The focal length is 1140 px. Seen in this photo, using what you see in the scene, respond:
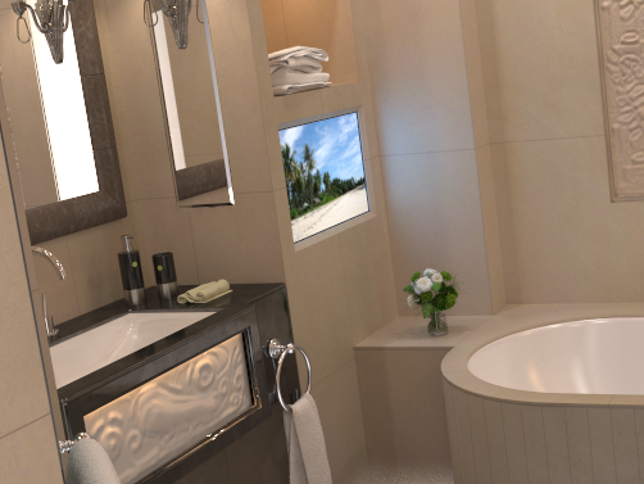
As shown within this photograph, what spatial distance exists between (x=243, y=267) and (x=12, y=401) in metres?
2.26

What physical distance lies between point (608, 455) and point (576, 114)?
4.49ft

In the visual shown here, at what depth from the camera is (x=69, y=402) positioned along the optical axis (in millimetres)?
2565

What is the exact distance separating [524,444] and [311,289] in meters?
0.90

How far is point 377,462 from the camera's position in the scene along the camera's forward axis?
3.93 meters

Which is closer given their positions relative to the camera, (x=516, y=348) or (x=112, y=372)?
(x=112, y=372)

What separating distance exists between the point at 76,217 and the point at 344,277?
0.93 metres

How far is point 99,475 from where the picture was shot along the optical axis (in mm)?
1739

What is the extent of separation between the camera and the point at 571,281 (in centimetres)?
402

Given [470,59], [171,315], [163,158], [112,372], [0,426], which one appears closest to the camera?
[0,426]

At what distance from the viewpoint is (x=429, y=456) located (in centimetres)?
383

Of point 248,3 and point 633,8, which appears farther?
point 633,8

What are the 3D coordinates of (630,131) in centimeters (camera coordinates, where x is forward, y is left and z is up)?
(384, -106, 38)

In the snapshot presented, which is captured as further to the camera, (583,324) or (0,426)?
(583,324)

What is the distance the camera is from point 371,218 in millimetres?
4038

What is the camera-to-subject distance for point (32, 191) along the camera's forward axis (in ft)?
10.7

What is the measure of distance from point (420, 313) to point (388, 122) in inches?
27.9

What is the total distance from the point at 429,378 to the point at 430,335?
0.16 m

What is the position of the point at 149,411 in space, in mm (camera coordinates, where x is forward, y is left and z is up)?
(2846, 418, -414)

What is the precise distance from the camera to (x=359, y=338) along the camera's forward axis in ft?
12.9

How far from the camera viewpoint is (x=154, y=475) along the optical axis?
283cm

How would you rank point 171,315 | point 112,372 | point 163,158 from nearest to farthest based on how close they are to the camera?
point 112,372
point 171,315
point 163,158

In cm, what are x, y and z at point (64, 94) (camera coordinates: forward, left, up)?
(338, 74, 43)
